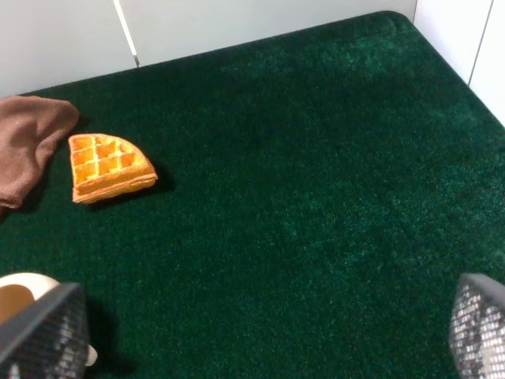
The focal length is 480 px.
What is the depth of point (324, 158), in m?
0.512
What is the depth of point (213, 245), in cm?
45.4
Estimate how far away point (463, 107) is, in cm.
54.1
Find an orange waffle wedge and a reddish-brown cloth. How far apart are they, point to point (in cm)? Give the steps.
Orange waffle wedge: pixel (107, 166), depth ≈ 49.3 cm
Reddish-brown cloth: pixel (27, 142), depth ≈ 54.3 cm
Gap in the image plane ≈ 10.8 cm
Depth gap = 54.3 - 49.3 = 5.0 cm
Distance = √(gap in the image plane² + depth gap²) = √(10.8² + 5.0²) = 11.9 cm
